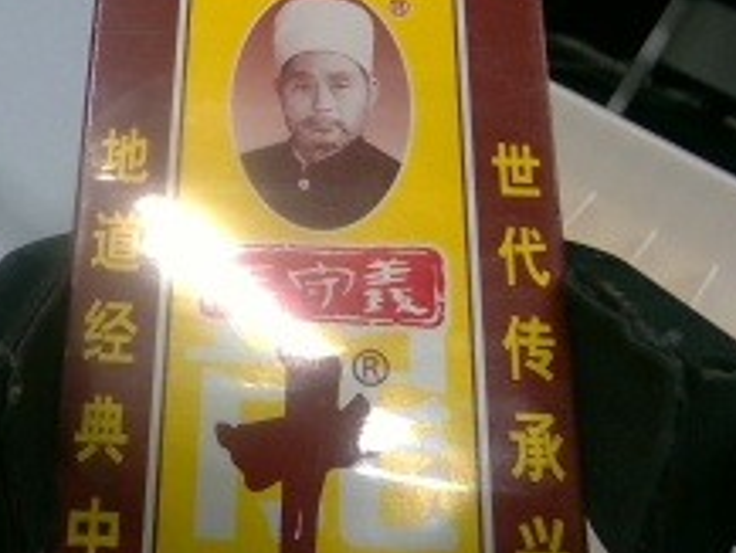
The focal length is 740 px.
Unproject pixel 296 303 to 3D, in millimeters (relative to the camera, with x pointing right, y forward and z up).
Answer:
(-7, 75, -3)

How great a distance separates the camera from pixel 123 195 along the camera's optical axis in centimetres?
7.5

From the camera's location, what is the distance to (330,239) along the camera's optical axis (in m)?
0.077

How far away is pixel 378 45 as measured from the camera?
0.276 ft

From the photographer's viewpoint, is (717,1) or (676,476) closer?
(676,476)

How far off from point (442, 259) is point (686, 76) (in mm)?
1858

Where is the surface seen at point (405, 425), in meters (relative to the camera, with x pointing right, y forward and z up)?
(0.003, 0.074, -0.014)

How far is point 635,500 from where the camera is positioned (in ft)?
0.239

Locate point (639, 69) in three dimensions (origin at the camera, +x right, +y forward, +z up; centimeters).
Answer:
(57.5, 171.2, 45.0)

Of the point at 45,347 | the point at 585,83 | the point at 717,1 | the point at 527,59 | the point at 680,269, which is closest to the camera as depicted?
the point at 45,347

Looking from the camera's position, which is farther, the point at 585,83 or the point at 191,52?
the point at 585,83

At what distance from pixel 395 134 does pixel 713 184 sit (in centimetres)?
27.0

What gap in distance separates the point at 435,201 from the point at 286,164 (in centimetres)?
1.6

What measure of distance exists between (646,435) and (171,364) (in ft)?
0.143

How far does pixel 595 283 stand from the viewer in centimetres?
8.0

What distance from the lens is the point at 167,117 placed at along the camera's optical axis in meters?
0.078

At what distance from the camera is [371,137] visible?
3.20 inches

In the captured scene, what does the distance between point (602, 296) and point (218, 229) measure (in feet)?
0.128

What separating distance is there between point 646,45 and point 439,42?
1.780 meters

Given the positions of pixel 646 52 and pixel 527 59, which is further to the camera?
pixel 646 52

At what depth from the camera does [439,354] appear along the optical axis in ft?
0.250

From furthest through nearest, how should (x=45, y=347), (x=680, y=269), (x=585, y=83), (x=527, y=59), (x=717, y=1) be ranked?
(x=585, y=83)
(x=717, y=1)
(x=680, y=269)
(x=527, y=59)
(x=45, y=347)

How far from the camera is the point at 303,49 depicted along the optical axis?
8.3 centimetres
